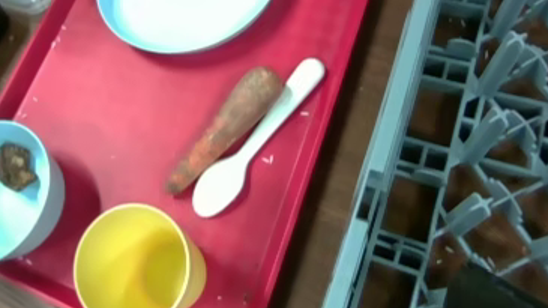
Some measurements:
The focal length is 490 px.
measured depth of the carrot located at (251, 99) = 379mm
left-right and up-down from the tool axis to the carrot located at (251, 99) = 27mm right and 81mm down
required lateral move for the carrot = Right
